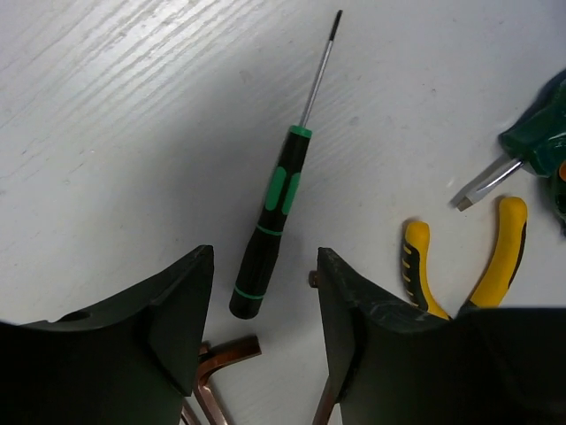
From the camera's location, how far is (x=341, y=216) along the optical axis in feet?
0.599

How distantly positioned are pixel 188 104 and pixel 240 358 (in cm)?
14.0

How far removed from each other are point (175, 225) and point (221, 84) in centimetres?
6.9

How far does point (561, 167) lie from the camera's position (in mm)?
172

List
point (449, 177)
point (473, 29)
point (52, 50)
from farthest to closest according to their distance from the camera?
1. point (449, 177)
2. point (473, 29)
3. point (52, 50)

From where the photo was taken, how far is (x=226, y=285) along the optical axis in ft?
0.612

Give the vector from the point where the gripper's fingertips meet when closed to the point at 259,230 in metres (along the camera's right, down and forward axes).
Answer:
(-0.003, -0.010, 0.017)

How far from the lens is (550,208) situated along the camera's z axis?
0.205 meters

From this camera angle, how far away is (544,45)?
165 mm

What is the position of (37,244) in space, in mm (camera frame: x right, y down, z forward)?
(-111, 13, 160)

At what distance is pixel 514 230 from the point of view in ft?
0.624

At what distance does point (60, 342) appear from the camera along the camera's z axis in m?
0.047

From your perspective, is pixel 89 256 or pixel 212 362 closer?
pixel 89 256

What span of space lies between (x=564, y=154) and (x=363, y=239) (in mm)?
103

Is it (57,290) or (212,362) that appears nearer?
(57,290)

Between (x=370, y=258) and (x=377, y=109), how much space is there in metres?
0.082

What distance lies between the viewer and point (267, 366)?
215mm

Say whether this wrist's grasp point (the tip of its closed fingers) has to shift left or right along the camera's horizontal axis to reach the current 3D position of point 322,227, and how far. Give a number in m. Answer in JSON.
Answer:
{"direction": "right", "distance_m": 0.030}

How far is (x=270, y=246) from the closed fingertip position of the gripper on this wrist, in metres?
0.019

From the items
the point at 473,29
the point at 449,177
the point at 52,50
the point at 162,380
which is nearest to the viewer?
the point at 162,380

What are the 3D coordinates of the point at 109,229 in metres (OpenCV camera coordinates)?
(-0.079, 0.007, 0.164)

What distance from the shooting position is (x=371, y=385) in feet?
0.211

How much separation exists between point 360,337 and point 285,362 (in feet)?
0.530

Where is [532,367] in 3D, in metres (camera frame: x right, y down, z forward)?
(0.023, 0.014, 0.031)

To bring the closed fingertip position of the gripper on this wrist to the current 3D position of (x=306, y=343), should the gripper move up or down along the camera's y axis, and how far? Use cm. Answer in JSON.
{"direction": "down", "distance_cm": 6.1}

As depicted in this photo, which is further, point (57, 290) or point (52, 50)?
point (57, 290)

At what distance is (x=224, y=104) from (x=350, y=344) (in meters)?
0.113
